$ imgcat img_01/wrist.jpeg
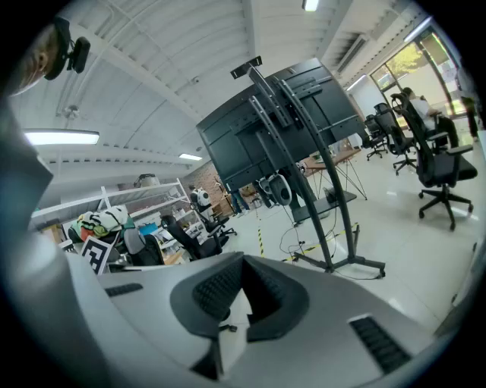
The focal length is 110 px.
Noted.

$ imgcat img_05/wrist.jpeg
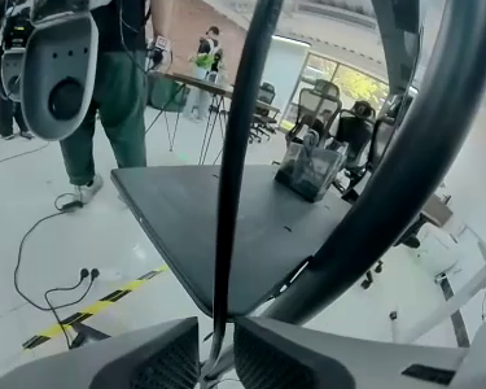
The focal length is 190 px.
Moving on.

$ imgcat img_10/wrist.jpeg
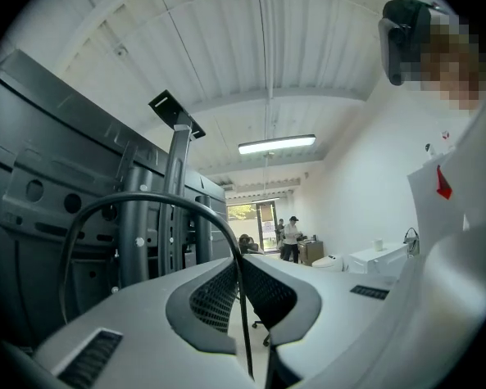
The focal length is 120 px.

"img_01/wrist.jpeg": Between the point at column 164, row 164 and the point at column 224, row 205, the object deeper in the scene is the point at column 224, row 205.
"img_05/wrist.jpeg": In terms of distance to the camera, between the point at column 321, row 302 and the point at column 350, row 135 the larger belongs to the point at column 350, row 135.
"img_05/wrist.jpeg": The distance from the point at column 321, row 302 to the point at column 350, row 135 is two hundred fifty-four centimetres.
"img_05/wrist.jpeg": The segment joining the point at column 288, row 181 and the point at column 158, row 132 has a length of two hundred thirty-five centimetres.
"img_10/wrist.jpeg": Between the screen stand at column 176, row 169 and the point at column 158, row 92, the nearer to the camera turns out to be the screen stand at column 176, row 169.
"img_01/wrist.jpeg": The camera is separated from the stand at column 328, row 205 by seventy-two centimetres.
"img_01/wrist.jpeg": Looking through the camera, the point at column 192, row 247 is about one hundred thirty centimetres away.
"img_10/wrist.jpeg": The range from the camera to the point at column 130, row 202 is seventeen centimetres.
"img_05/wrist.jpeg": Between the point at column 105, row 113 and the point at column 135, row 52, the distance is thirty-one centimetres.
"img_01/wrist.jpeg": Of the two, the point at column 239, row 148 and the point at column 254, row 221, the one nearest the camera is the point at column 239, row 148.
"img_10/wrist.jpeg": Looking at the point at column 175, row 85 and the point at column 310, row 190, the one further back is the point at column 310, row 190.
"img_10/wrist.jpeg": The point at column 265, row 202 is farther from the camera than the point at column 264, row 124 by two hundred seventy-nine centimetres.
